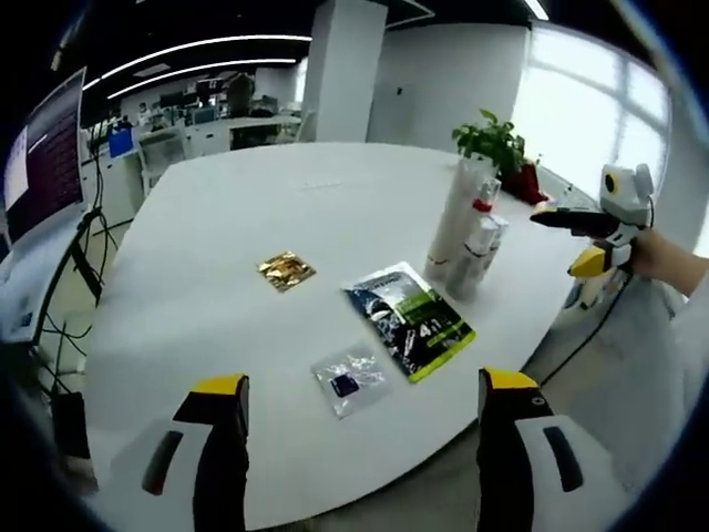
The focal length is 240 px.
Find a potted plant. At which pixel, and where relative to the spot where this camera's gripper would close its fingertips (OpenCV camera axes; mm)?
(493,139), offset (581, -599, 666)

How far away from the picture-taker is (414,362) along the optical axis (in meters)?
0.239

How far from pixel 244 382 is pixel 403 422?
6.62 inches

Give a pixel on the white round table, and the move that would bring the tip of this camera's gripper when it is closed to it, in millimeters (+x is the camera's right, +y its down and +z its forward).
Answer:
[245,200], offset (-265, -204, 364)

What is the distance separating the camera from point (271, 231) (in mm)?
402

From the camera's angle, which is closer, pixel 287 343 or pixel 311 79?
pixel 287 343

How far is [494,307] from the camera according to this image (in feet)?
1.064

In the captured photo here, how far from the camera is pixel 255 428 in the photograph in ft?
0.531

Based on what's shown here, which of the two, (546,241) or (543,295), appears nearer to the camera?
(543,295)

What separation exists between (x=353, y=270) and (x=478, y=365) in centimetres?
21.8

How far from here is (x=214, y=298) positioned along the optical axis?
268mm

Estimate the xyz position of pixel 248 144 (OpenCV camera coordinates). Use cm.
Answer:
(-130.9, -142.2, 227.6)

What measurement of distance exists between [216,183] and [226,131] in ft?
5.701

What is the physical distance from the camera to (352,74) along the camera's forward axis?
7.243ft

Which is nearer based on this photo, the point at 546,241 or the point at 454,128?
the point at 546,241

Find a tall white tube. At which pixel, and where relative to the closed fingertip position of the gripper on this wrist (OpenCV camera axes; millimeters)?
(452, 216), offset (124, -115, 164)

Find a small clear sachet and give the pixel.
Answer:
(350, 379)

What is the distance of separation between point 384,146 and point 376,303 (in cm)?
112.4

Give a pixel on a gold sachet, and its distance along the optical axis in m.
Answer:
(286,268), 0.331 m

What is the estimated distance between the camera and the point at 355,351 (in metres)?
0.245

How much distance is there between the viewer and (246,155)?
0.804 metres

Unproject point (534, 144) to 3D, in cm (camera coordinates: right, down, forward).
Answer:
(178.5, -123.9, 166.8)
